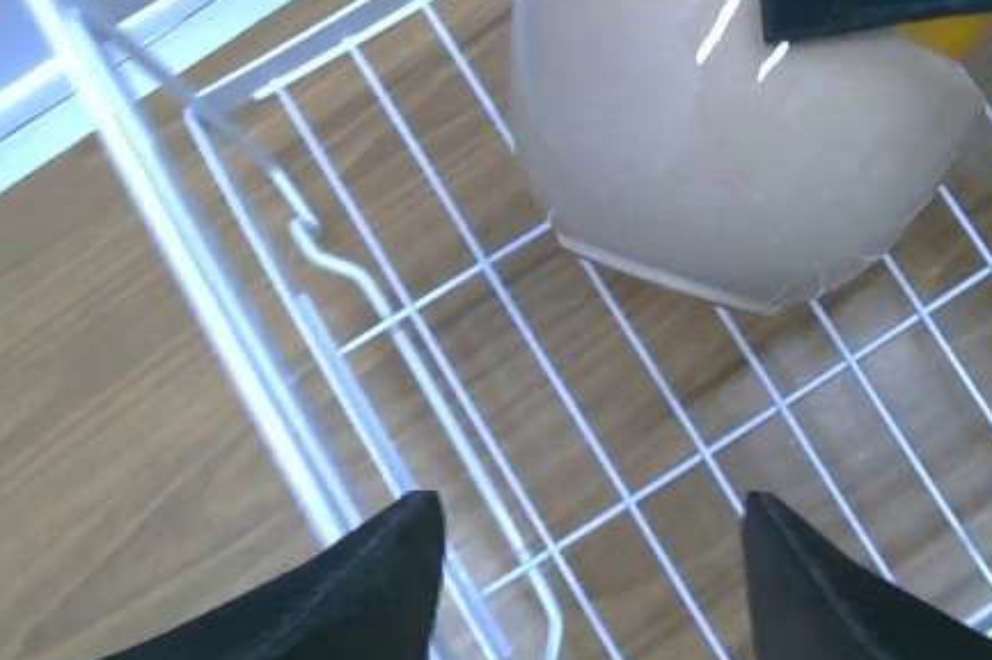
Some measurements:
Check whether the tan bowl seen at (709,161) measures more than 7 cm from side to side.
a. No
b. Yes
a
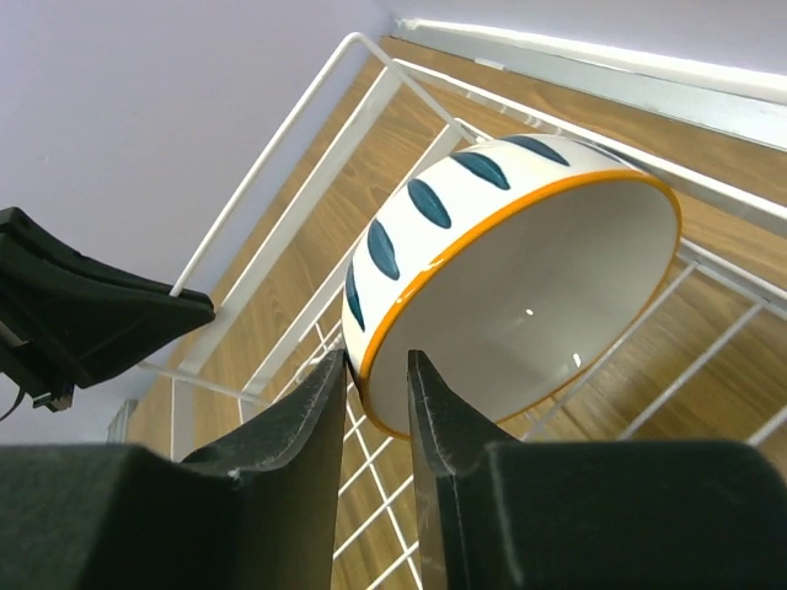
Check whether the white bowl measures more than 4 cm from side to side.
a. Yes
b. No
a
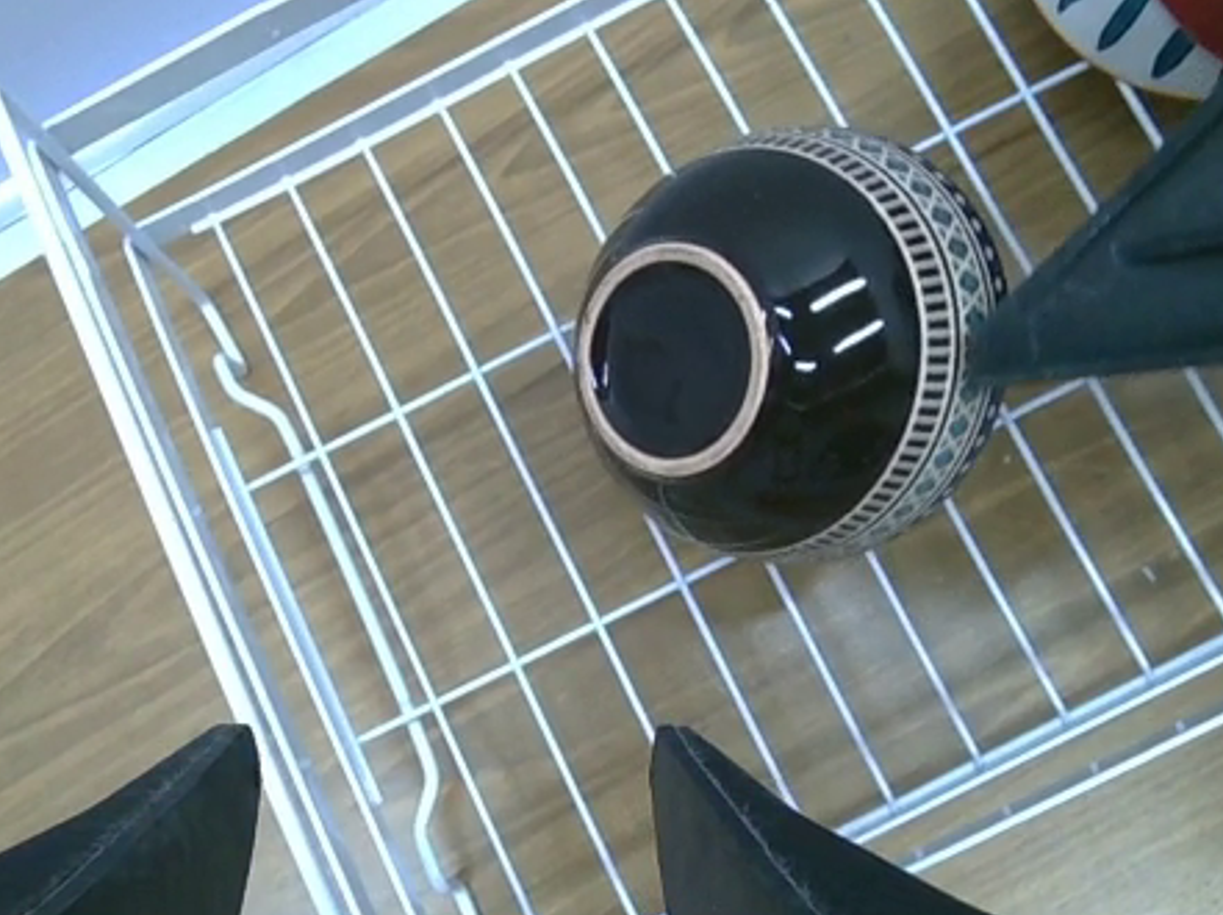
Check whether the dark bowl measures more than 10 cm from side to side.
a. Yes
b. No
b
